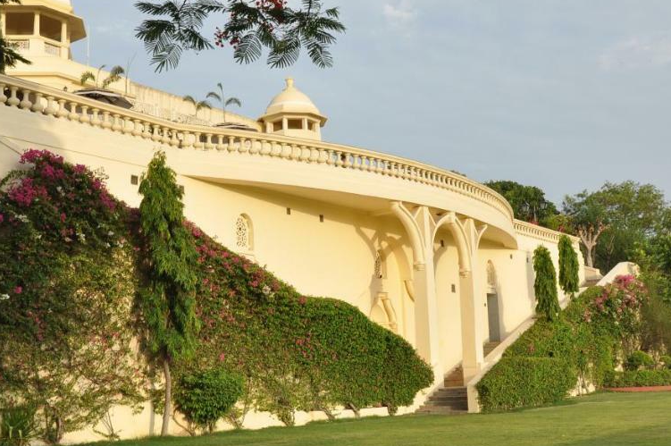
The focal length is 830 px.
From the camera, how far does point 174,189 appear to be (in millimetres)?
15545

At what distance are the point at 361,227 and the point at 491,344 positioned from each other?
9.49 m

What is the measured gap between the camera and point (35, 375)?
13.2m

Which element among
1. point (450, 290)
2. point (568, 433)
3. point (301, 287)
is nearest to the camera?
point (568, 433)

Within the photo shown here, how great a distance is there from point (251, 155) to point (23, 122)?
218 inches

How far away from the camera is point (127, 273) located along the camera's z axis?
15.1 m

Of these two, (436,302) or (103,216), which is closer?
(103,216)

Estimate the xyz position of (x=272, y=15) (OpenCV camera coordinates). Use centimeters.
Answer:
(-36, -118, 474)

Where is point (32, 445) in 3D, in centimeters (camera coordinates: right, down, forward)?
(-486, 357, 1320)

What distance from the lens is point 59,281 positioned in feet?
45.0

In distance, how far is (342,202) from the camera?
21.7 meters

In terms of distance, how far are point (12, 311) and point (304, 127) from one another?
1666 cm

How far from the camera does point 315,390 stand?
18731 mm

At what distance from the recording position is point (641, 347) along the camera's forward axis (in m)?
33.9

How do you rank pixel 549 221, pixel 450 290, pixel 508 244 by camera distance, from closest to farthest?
pixel 450 290
pixel 508 244
pixel 549 221

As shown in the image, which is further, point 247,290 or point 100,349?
point 247,290

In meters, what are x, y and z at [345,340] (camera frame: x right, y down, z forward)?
(0.22, 2.76, 19.54)

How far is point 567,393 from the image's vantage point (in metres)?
26.3

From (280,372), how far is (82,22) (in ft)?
59.7

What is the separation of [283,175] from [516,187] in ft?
127

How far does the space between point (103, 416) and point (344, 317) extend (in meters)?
6.72

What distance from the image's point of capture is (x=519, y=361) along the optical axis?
23263 millimetres

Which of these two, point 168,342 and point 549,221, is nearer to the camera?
point 168,342
